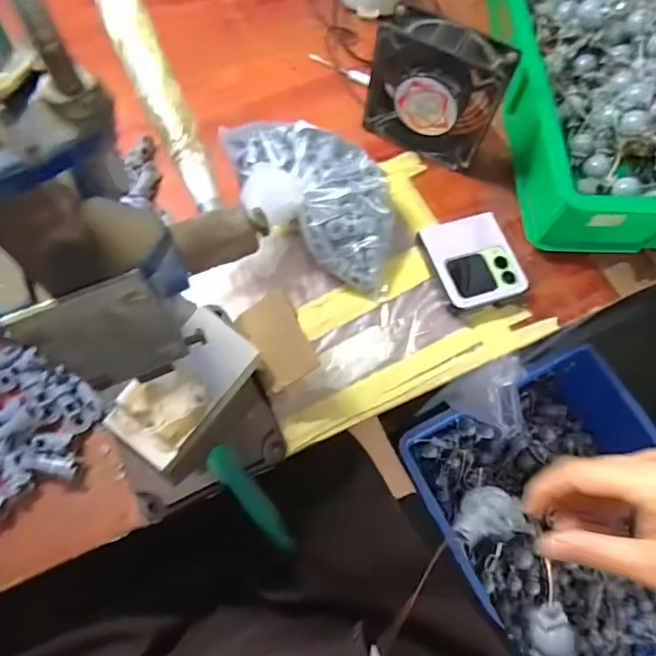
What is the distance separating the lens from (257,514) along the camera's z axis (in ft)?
1.149

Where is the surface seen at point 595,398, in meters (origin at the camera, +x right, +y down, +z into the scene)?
(0.505, 0.132, 0.930)

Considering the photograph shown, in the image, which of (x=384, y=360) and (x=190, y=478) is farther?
(x=384, y=360)

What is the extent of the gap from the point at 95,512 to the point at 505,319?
37.8 cm

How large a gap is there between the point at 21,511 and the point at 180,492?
0.126 m

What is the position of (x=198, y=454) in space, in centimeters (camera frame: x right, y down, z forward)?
(-9.5, 9.3, 36.3)

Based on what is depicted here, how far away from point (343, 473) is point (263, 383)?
0.445 ft

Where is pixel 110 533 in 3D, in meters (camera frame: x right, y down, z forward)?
(-0.162, 0.153, 0.370)

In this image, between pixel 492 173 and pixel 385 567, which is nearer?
pixel 385 567

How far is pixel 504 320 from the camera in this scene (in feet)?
1.492

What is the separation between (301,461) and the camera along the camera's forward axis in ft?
1.498

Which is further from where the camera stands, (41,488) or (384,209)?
(384,209)

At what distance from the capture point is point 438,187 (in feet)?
1.705

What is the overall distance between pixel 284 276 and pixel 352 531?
0.778ft

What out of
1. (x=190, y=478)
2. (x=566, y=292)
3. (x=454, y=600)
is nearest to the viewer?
(x=190, y=478)

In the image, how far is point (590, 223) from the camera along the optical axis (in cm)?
44.8

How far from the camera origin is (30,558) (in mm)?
363

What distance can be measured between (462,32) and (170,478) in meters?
0.439

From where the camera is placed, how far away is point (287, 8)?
0.628m

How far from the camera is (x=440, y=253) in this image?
1.489 feet

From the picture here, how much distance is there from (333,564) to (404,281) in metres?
0.256

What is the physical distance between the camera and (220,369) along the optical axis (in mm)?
359

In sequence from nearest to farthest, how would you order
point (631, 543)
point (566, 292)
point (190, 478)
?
point (631, 543)
point (190, 478)
point (566, 292)
